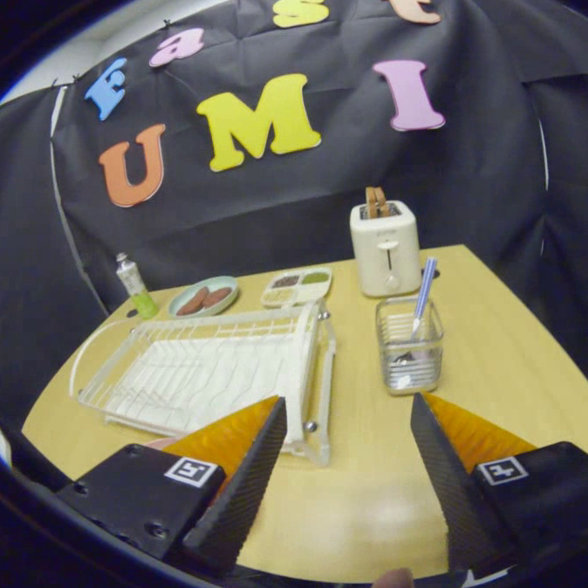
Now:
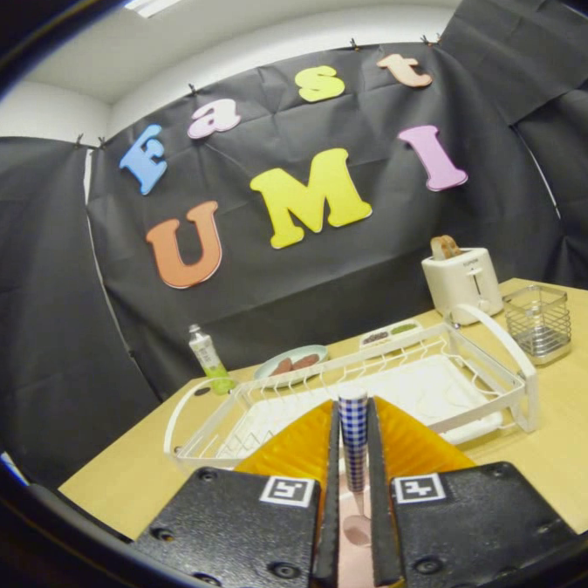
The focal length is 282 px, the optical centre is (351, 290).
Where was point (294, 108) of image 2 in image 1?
[263, 33]
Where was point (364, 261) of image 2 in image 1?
[299, 194]
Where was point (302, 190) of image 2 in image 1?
[248, 114]
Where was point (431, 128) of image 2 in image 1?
[418, 64]
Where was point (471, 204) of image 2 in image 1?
[444, 151]
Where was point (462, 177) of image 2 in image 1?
[438, 121]
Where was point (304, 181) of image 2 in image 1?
[252, 105]
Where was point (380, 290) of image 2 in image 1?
[311, 226]
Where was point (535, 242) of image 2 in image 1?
[507, 208]
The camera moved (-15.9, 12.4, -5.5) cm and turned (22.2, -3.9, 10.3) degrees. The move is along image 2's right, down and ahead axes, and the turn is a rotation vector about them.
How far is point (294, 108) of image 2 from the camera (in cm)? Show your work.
Same point in image 1: (263, 33)
Lens distortion: too large to triangulate
Estimated depth ≈ 79.0 cm
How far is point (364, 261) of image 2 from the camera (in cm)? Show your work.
Same point in image 1: (299, 194)
Lens distortion: too large to triangulate
Estimated depth ≈ 86.7 cm
